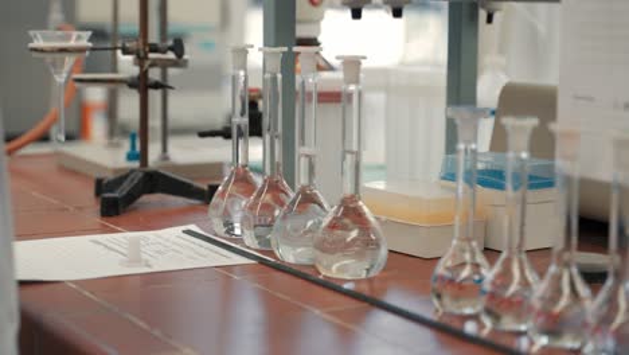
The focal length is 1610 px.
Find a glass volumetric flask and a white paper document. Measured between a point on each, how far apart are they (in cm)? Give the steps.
Glass volumetric flask: at (350, 217), depth: about 162.6 cm
White paper document: at (116, 254), depth: about 180.1 cm
Gap across the image: about 26.1 cm
Depth gap = 180.1 - 162.6 = 17.5 cm
Straight-line distance = sqrt(gap across the image^2 + depth gap^2) = sqrt(26.1^2 + 17.5^2) = 31.4 cm
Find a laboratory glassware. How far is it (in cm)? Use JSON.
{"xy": [563, 270], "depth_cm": 140.7}
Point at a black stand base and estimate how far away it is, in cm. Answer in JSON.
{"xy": [145, 186], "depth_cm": 215.1}
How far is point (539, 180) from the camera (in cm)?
181.3
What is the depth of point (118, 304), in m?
1.589
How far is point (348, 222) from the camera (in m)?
1.624
